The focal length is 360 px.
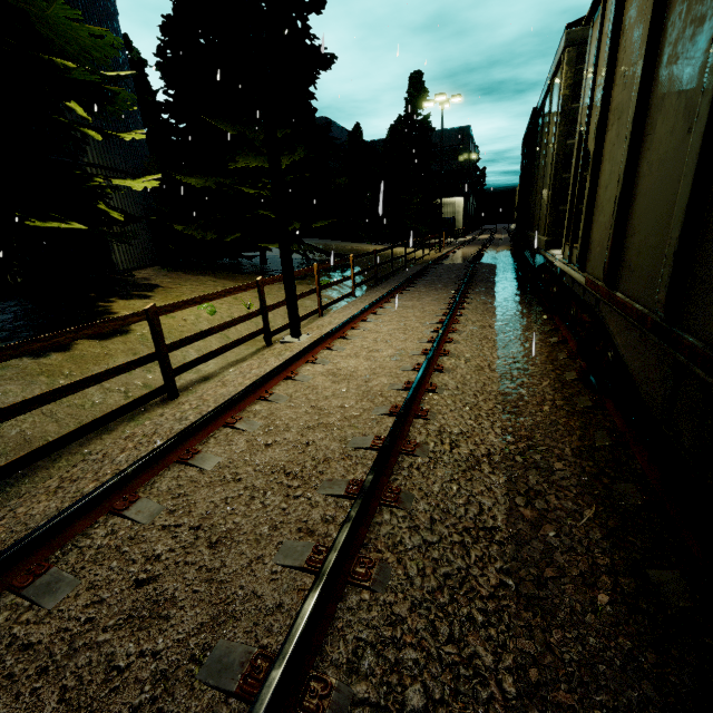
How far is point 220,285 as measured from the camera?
1124 centimetres

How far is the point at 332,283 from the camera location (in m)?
10.4

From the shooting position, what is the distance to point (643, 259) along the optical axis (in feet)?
8.04

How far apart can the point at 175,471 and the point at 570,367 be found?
5.23 meters

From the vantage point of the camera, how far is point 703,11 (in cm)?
189

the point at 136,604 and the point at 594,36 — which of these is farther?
the point at 594,36

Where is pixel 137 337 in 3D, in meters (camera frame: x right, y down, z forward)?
(-4.05, -0.36, 6.60)

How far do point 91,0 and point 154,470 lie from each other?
15.3 meters

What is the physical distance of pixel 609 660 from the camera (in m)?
1.79

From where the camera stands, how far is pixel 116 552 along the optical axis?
257 centimetres

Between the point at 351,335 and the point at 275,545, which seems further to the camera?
the point at 351,335

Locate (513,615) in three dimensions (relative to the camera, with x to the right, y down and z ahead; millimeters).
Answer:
(911, 1507, 2074)

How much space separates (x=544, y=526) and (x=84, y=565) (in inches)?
129

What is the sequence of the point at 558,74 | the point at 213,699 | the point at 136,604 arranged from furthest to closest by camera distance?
1. the point at 558,74
2. the point at 136,604
3. the point at 213,699

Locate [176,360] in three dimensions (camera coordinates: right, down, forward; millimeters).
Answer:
(-3261, 71, 6461)

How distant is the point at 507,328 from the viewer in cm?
743

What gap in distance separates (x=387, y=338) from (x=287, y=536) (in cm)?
490

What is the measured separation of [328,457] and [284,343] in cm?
433

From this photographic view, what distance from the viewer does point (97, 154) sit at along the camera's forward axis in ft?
34.9

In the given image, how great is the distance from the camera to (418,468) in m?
3.21

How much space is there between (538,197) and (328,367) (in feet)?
22.1

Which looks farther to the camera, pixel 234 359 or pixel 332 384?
pixel 234 359

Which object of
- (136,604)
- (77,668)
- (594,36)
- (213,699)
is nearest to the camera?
(213,699)
